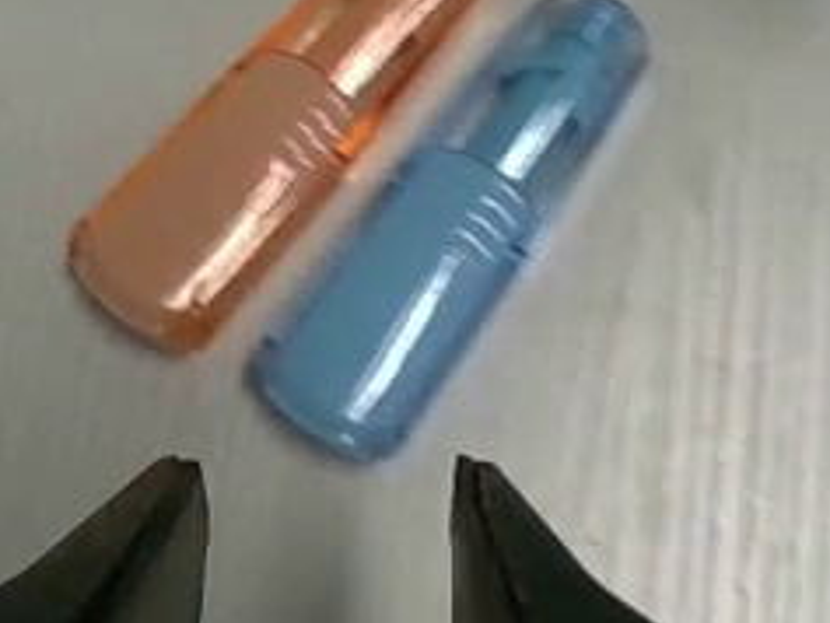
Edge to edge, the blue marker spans 2.4 centimeters.
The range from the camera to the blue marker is 20.6 centimeters.
